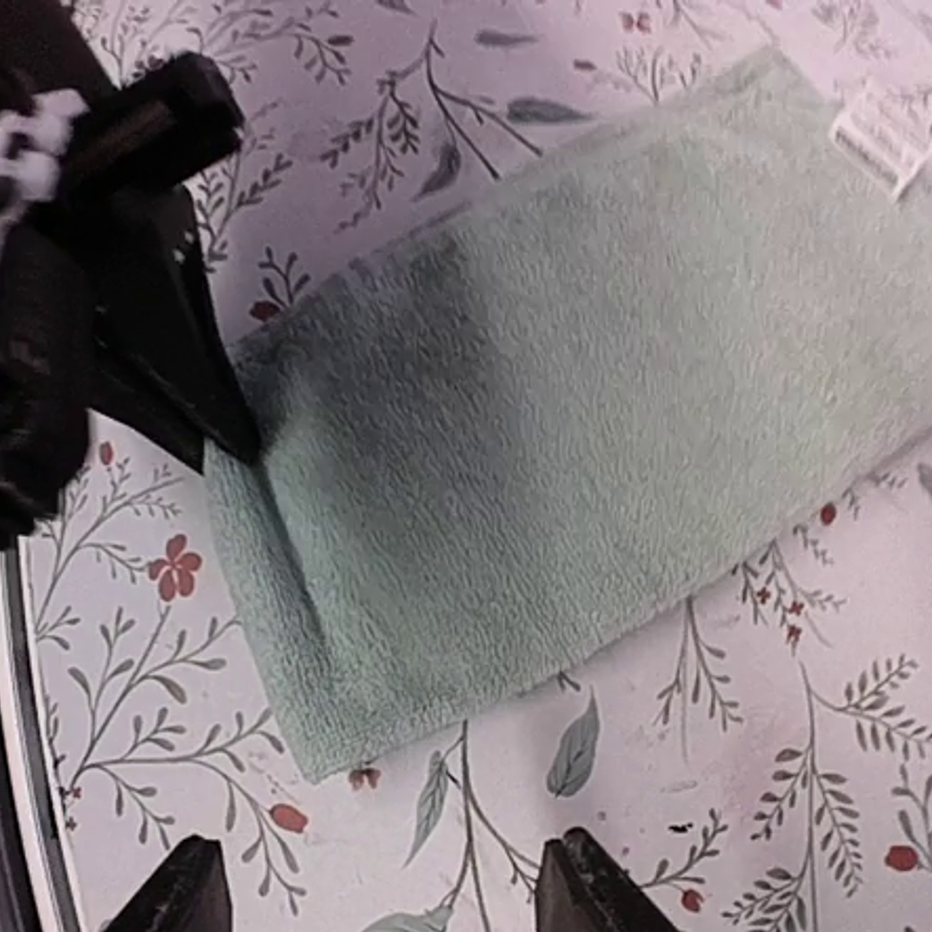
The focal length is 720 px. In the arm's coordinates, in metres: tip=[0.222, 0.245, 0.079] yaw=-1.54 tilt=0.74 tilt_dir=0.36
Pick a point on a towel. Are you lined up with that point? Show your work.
Towel: at (535, 419)
Spot straight below the gripper: (474, 783)
Gap right in the picture ≈ 0.021 m
Gap up in the picture ≈ 0.094 m
Picture right, in the arm's axes = (cos(yaw), sin(yaw)) = (cos(-1.54), sin(-1.54)) = (0.031, -1.000)
Picture up, in the arm's axes = (-sin(yaw), cos(yaw)) = (1.000, 0.031)
Move = gap right × picture right + gap up × picture up = 0.021 × (0.031, -1.000) + 0.094 × (1.000, 0.031) = (0.095, -0.018) m
Target = tip + move = (0.222, 0.245) + (0.095, -0.018) = (0.317, 0.227) m
Length of the move = √(0.095² + (-0.018)²) = 0.097 m
Lined up (within 0.02 m)? 0.097 ≥ 0.02, so no
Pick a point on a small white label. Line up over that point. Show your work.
Small white label: at (878, 131)
Spot straight below the gripper: (474, 783)
Gap right in the picture ≈ 0.161 m
Gap up in the picture ≈ 0.197 m
Picture right, in the arm's axes = (cos(yaw), sin(yaw)) = (cos(-1.54), sin(-1.54)) = (0.031, -1.000)
Picture up, in the arm's axes = (-sin(yaw), cos(yaw)) = (1.000, 0.031)
Move = gap right × picture right + gap up × picture up = 0.161 × (0.031, -1.000) + 0.197 × (1.000, 0.031) = (0.202, -0.155) m
Target = tip + move = (0.222, 0.245) + (0.202, -0.155) = (0.424, 0.090) m
Length of the move = √(0.202² + (-0.155)²) = 0.255 m
Lined up before the move (within 0.02 m)? 0.255 ≥ 0.02, so no
